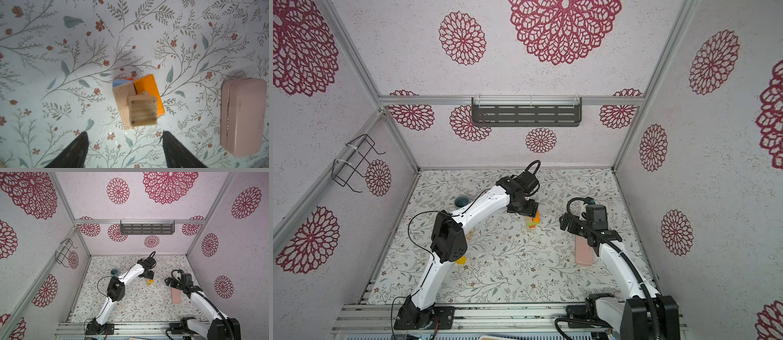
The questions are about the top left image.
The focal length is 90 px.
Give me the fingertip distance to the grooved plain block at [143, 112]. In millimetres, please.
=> About 29 millimetres.
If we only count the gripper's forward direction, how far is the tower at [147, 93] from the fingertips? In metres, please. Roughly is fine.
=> 0.04 metres along the approach axis.
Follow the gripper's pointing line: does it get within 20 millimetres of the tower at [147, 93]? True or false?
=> False.
